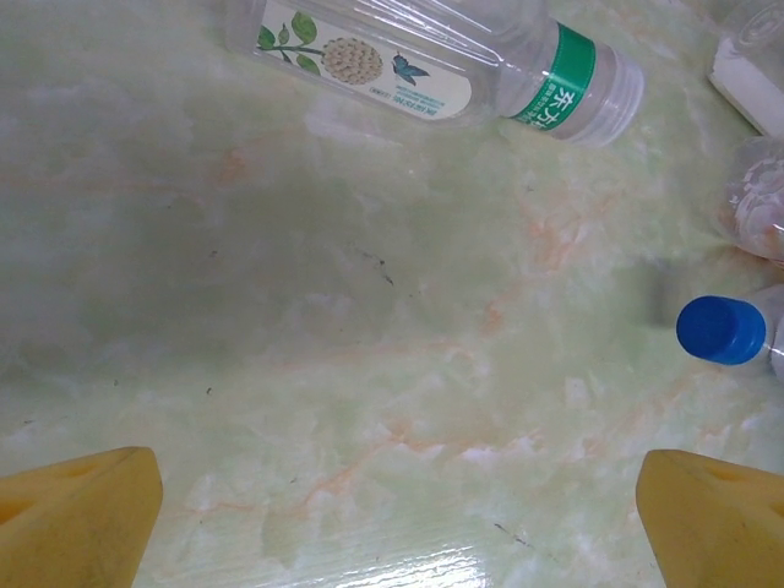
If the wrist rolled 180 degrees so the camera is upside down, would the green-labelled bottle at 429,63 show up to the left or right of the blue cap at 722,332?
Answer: right
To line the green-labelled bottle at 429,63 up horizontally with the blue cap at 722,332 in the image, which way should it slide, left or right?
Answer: right
